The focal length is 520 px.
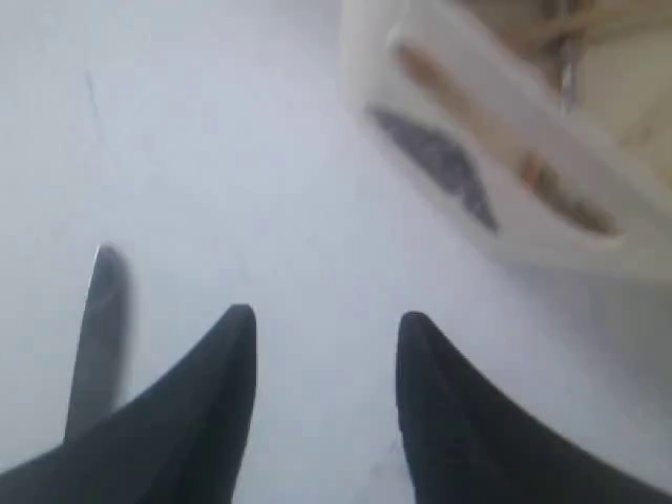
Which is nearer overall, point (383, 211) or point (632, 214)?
point (632, 214)

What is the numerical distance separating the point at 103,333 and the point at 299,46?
16.5cm

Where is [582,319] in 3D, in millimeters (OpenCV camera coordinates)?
(117, 43, 246)

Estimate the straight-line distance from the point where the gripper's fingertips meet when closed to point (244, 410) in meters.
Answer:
0.025

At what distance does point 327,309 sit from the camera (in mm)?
239

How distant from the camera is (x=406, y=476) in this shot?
23.0cm

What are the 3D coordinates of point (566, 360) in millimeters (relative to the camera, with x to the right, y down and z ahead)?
(107, 61, 242)

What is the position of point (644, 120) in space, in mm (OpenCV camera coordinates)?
(149, -52, 252)

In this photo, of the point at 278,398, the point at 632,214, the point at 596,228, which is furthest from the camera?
the point at 278,398

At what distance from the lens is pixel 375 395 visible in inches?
9.22

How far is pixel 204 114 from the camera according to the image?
25.1 cm

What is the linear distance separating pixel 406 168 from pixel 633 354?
140 mm

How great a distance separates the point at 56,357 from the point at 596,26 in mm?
296

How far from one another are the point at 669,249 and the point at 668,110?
16.5cm

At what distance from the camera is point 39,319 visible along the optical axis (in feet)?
0.754

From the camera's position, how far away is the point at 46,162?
241mm

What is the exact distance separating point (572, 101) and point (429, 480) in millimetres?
207

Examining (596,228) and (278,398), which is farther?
(278,398)

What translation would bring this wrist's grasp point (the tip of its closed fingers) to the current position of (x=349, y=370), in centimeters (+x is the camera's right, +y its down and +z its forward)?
(0.7, 3.2, 11.5)

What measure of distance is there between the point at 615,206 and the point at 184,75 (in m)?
0.205

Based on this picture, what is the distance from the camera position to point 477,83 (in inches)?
4.76

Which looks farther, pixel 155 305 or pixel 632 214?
pixel 155 305

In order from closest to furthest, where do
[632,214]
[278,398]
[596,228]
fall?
[632,214]
[596,228]
[278,398]

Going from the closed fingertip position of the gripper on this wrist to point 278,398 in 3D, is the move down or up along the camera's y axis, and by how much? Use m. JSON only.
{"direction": "down", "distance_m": 0.044}

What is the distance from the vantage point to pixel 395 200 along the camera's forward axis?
251 mm

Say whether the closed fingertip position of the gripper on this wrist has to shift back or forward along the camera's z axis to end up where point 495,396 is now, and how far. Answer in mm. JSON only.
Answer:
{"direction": "back", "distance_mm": 30}

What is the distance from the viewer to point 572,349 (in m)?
0.243
